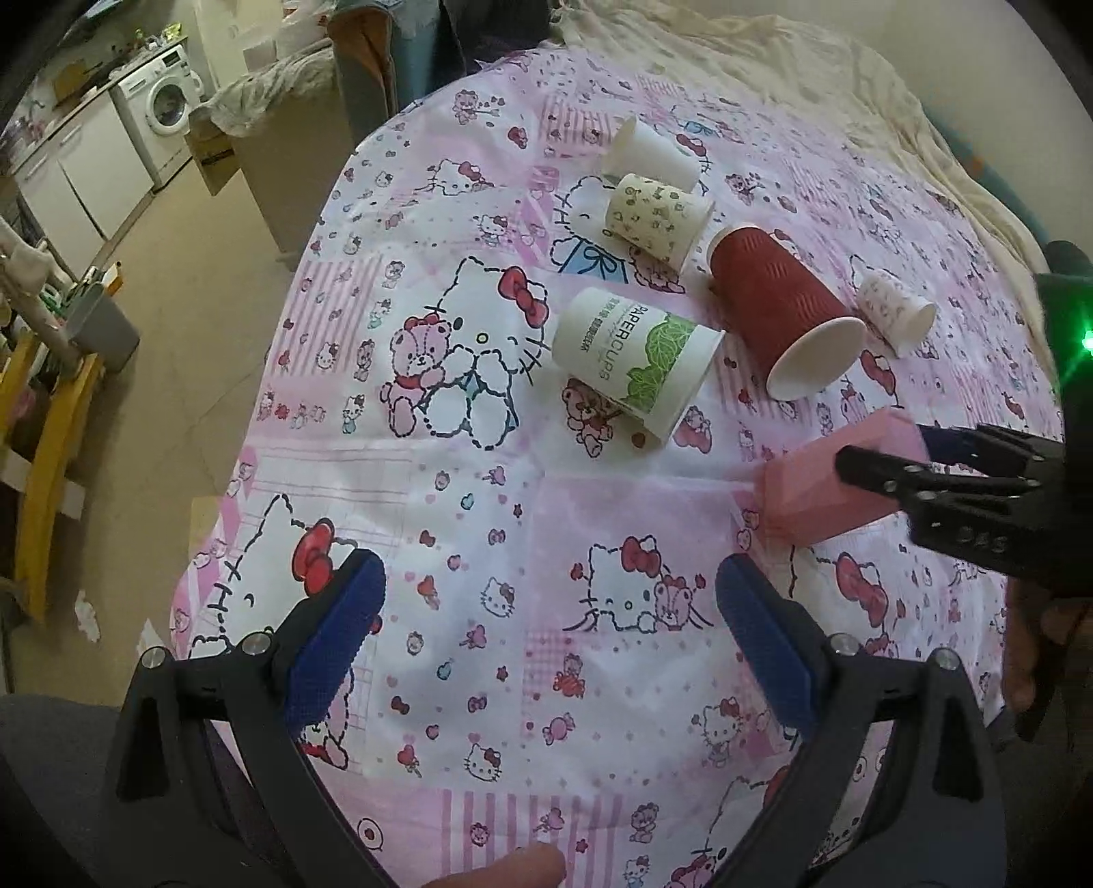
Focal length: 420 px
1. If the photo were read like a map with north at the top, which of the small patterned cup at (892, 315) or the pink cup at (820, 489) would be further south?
the pink cup
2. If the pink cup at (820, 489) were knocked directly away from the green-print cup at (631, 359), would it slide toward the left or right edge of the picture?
right
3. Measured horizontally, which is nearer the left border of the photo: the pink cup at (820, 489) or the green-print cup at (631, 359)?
the green-print cup
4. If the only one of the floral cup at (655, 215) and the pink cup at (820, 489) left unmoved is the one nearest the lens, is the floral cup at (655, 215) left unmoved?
no
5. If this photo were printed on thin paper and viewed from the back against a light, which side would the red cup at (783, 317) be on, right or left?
left
